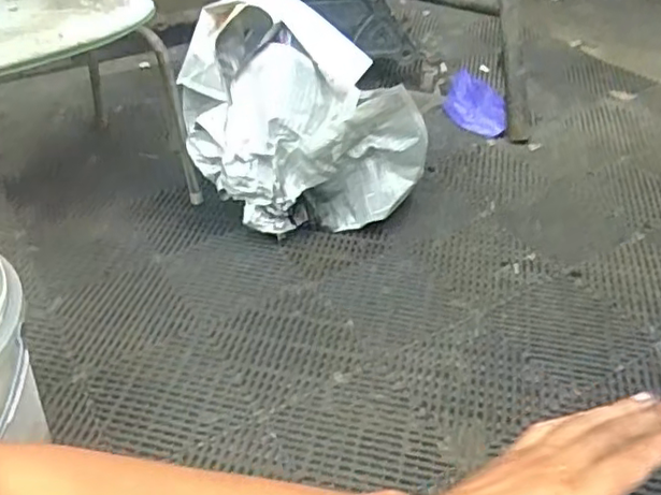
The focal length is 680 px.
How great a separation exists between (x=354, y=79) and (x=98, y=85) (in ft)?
2.465

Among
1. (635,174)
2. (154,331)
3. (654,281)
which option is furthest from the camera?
(635,174)

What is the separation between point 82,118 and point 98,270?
1.925 ft

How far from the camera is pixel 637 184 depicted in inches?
55.28

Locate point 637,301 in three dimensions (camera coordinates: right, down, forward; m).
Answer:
(0.508, 0.087, 1.157)

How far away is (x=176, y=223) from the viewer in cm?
128.9

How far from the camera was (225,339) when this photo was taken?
3.501ft

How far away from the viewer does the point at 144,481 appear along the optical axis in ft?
1.127

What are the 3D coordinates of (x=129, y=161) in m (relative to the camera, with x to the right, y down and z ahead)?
(-0.457, -0.195, 1.519)

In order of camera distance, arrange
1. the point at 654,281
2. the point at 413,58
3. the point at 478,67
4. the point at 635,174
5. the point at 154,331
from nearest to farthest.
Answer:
1. the point at 154,331
2. the point at 654,281
3. the point at 635,174
4. the point at 413,58
5. the point at 478,67

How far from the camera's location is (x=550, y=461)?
0.427 metres

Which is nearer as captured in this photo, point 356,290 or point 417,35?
point 356,290

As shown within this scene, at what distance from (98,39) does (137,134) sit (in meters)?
0.590

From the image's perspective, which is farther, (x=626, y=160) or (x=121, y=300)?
(x=626, y=160)

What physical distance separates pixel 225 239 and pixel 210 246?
30 mm

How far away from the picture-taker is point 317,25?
1.121 metres

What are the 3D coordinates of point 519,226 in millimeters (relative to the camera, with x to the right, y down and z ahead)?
(361, -42, 1320)

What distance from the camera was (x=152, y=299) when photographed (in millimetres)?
1136

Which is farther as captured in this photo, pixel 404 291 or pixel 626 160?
pixel 626 160

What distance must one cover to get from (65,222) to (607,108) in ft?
4.207

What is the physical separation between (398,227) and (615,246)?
0.394 m

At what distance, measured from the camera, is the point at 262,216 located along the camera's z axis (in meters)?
1.226

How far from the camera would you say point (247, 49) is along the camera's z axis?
109.9 centimetres
